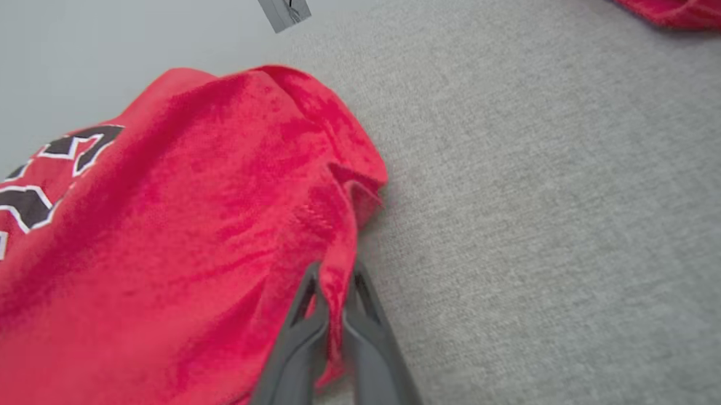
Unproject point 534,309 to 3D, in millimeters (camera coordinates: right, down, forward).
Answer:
(49, 30, 103)

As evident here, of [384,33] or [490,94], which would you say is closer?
[490,94]

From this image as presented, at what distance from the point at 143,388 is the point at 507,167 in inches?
5.89

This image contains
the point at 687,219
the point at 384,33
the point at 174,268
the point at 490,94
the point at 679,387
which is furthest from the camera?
the point at 384,33

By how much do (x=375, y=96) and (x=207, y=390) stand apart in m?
0.15

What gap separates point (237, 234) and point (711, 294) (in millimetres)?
149

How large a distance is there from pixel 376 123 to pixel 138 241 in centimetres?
11.8

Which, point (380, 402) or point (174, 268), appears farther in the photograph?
point (174, 268)

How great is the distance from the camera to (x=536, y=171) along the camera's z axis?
130 millimetres

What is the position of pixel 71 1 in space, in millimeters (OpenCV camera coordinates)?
(-438, -308, 530)

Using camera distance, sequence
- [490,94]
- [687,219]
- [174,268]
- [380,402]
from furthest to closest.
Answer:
[490,94] → [174,268] → [687,219] → [380,402]

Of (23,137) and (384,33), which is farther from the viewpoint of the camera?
(23,137)

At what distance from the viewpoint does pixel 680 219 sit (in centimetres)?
10.7

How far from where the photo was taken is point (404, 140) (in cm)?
16.1

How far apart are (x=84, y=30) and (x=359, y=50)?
22.82 inches

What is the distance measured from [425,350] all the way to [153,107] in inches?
5.92

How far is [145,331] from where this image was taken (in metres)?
0.12

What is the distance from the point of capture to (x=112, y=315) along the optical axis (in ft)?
0.43

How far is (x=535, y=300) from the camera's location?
0.10 m

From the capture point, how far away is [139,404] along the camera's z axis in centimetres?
11.0

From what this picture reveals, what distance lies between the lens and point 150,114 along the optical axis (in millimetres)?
156

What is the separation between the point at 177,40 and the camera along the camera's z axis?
0.60 m

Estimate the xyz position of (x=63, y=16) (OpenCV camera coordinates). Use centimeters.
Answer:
(-46.1, -29.2, 53.9)
